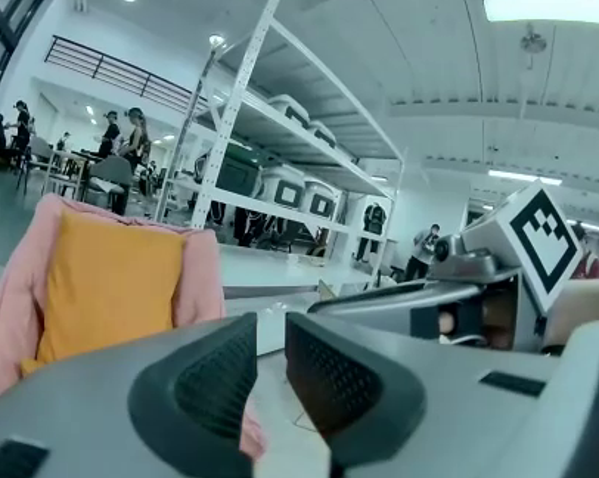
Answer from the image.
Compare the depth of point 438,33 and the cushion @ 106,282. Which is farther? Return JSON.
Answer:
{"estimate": "point 438,33"}
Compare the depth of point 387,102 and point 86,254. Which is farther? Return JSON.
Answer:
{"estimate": "point 387,102"}
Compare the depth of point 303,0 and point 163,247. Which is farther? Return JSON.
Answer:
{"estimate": "point 303,0"}
